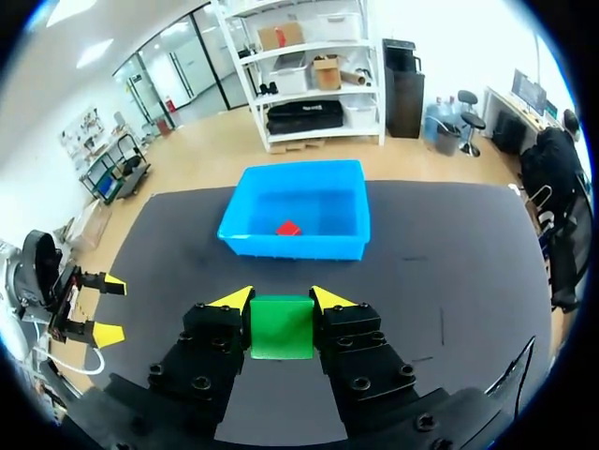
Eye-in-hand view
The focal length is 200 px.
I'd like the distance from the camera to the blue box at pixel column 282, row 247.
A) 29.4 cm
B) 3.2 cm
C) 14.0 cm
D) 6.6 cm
A
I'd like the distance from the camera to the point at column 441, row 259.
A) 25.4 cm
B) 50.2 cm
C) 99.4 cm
A
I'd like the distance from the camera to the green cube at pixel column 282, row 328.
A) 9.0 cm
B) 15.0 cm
A
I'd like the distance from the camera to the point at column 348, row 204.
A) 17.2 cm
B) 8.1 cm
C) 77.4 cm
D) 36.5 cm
D
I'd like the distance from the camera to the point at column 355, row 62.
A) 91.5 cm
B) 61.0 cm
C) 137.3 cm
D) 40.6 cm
C
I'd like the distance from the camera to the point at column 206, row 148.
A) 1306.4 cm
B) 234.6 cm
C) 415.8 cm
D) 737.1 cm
B
